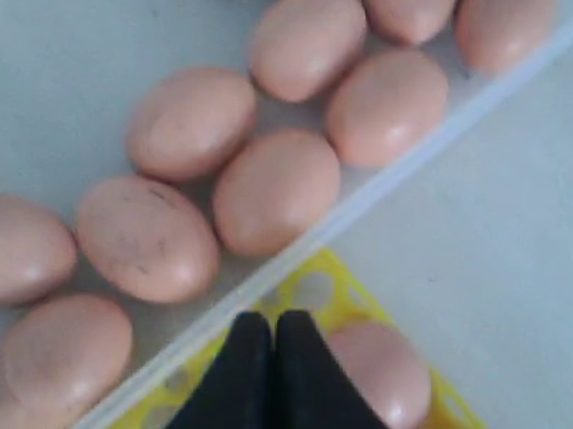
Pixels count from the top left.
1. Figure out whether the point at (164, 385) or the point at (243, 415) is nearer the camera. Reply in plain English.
The nearer one is the point at (243, 415).
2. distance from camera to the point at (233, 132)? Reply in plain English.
Around 27.5 centimetres.
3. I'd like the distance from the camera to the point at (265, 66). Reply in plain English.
The depth is 29.0 centimetres.
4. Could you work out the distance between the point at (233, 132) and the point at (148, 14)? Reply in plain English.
I get 9.5 centimetres.
